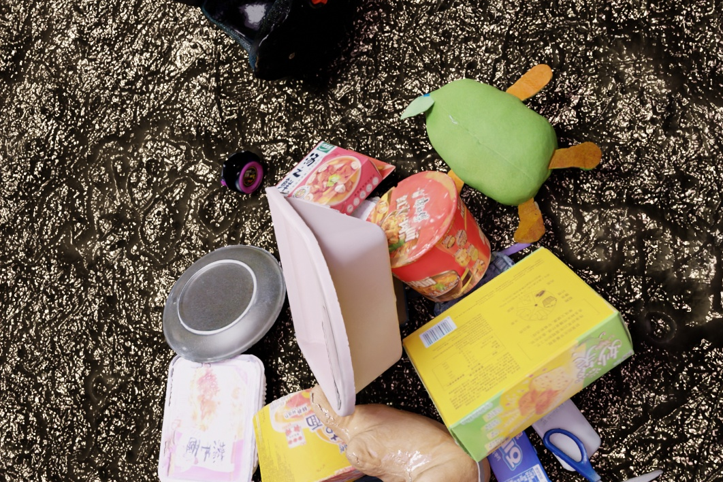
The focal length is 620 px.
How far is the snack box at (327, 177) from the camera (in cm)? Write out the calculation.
Endpoints: (275, 186), (394, 166)
True span ≈ 15.6 cm
Span in the image = √((394 - 275)² + (186 - 166)²) = 121 px
Distance from the camera = focal length × true span / span in the image = 620 × 15.6 / 121 = 79.9 cm
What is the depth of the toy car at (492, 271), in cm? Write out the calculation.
Endpoints: (433, 310), (512, 258)
True span ≈ 11.8 cm
Span in the image = √((512 - 433)² + (310 - 258)²) = 95 px
Distance from the camera = focal length × true span / span in the image = 620 × 11.8 / 95 = 77.0 cm
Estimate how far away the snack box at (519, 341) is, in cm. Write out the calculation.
Endpoints: (440, 417), (607, 301)
True span ≈ 22.6 cm
Span in the image = √((607 - 440)² + (417 - 301)²) = 203 px
Distance from the camera = focal length × true span / span in the image = 620 × 22.6 / 203 = 69.0 cm
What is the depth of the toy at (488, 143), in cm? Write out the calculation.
Endpoints: (425, 94), (537, 241)
True span ≈ 23.3 cm
Span in the image = √((537 - 425)² + (241 - 94)²) = 185 px
Distance from the camera = focal length × true span / span in the image = 620 × 23.3 / 185 = 78.1 cm
